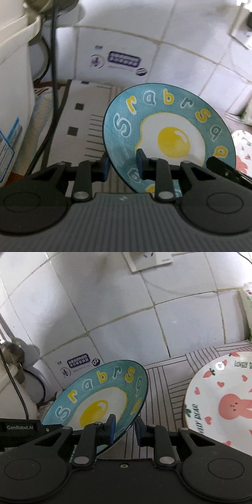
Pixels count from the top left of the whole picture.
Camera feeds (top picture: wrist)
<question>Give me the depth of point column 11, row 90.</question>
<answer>10.4 centimetres</answer>
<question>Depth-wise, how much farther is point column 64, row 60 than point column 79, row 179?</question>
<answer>18.0 centimetres</answer>
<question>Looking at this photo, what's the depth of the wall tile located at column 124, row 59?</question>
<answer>26.6 centimetres</answer>
